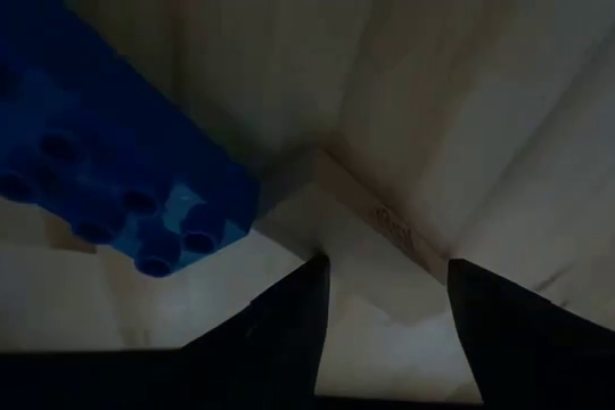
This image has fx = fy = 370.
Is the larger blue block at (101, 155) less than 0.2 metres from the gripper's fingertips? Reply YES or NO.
YES
